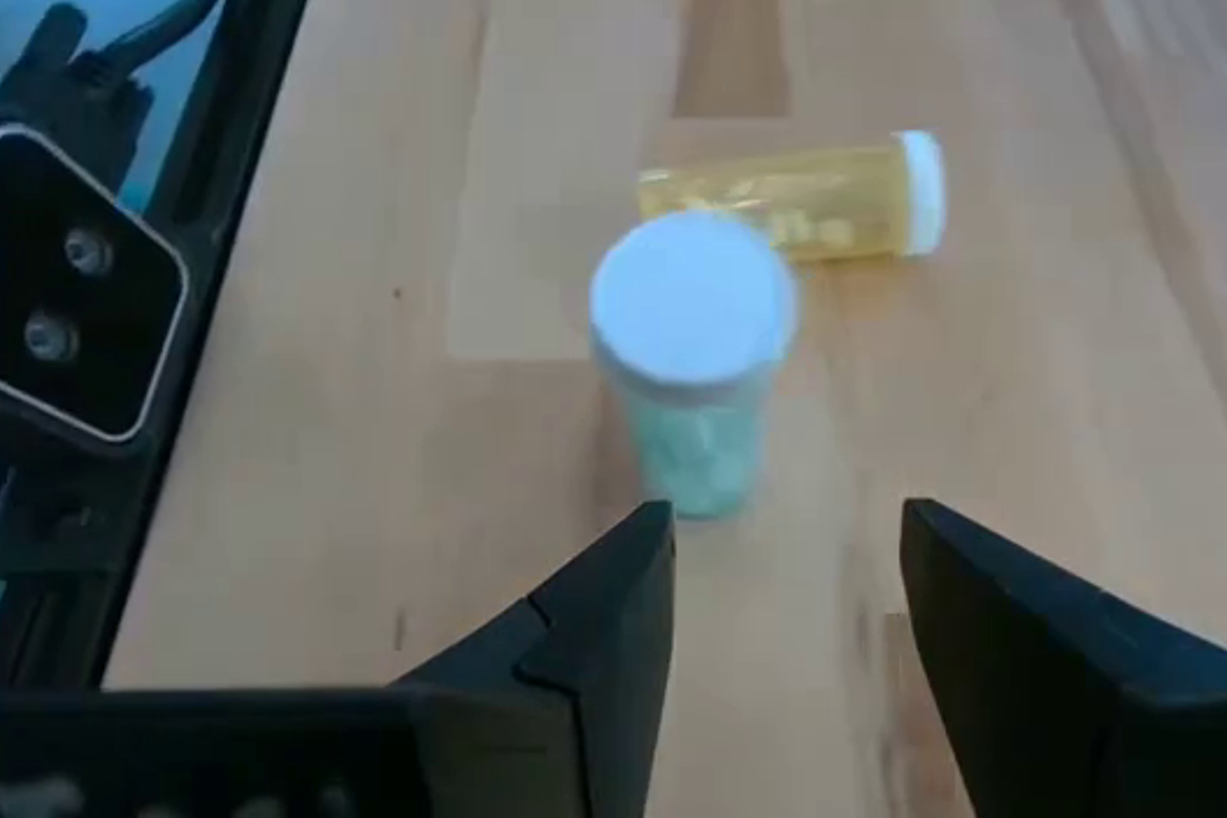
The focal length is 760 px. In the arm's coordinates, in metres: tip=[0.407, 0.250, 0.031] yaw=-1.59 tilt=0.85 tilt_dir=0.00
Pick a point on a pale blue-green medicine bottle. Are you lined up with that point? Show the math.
Pale blue-green medicine bottle: pixel (695, 284)
Where the gripper would land if it went straight down: (788, 589)
Error right in the image ≈ -0.013 m
Error up in the image ≈ 0.024 m
Image right, in the arm's axes = (cos(yaw), sin(yaw)) = (cos(-1.59), sin(-1.59)) = (-0.019, -1.000)
Image up, in the arm's axes = (-sin(yaw), cos(yaw)) = (1.000, -0.019)
Move = error right * image right + error up * image up = -0.013 * (-0.019, -1.000) + 0.024 * (1.000, -0.019) = (0.024, 0.013) m
Goal = tip + move = (0.407, 0.250) + (0.024, 0.013) = (0.431, 0.263) m
Length of the move = sqrt(0.024^2 + 0.013^2) = 0.027 m
Lined up (within 0.02 m)? 0.027 >= 0.02, so no
